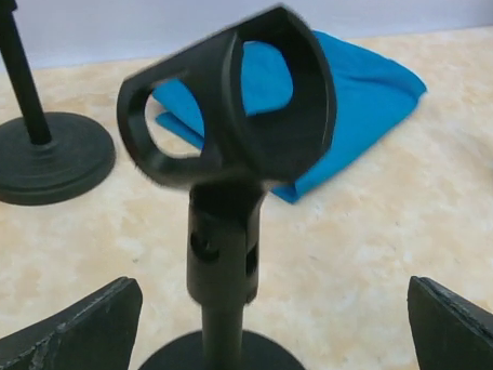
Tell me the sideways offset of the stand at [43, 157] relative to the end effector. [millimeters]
185 millimeters to the left, roughly.
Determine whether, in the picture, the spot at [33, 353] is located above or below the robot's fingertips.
The spot at [33, 353] appears below the robot's fingertips in the picture.
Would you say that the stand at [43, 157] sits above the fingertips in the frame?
Yes.
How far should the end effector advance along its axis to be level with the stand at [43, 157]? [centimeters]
20.5 centimeters along the approach axis.
